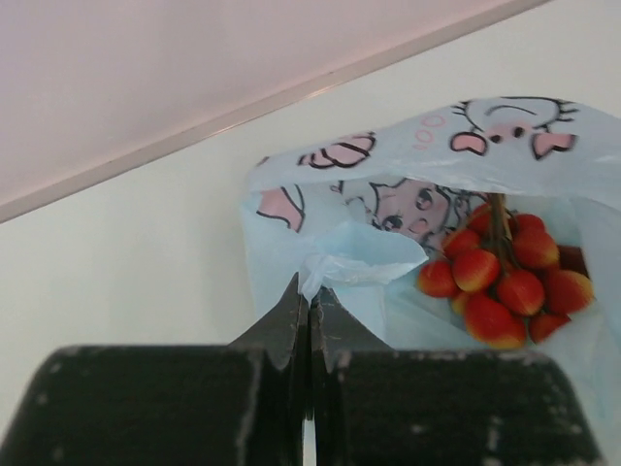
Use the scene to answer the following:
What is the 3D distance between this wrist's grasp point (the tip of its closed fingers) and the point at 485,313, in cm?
23.3

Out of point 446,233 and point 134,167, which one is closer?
point 446,233

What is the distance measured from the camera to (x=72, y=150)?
433mm

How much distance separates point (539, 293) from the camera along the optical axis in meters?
0.314

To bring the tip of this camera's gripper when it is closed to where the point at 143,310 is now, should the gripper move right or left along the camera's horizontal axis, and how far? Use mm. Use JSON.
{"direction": "left", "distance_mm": 176}

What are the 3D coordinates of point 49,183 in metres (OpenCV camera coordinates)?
(-0.322, -0.062, 0.458)

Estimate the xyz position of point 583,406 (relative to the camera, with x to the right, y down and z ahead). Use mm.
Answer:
(243, 154, 333)

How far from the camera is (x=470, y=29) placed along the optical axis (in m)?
0.503

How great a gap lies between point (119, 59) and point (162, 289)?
23.3 centimetres

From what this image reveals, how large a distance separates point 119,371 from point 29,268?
1.620 ft

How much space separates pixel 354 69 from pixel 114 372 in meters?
0.514

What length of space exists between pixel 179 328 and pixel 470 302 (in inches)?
11.13

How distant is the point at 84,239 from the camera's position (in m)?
0.430

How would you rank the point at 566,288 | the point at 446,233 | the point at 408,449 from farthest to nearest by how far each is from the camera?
the point at 446,233 > the point at 566,288 > the point at 408,449

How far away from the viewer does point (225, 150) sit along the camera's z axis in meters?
0.458

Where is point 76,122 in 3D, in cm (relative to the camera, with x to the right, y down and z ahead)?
(-25.4, -12.0, 40.3)

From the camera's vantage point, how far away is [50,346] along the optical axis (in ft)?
1.275

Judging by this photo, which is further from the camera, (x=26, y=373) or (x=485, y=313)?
(x=26, y=373)

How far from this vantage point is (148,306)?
396 millimetres

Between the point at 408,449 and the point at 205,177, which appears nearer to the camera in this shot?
the point at 408,449

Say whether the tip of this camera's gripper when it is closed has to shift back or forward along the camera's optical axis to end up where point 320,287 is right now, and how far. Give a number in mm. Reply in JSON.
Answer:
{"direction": "back", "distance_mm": 23}

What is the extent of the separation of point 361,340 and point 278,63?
17.10 inches

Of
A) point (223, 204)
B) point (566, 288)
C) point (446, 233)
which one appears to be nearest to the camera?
point (566, 288)

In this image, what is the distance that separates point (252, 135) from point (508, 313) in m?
0.338

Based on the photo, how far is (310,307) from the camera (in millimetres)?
108

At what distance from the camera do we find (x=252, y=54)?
1.391 feet

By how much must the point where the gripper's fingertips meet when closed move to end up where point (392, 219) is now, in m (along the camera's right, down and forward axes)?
(0.084, -0.032, 0.235)
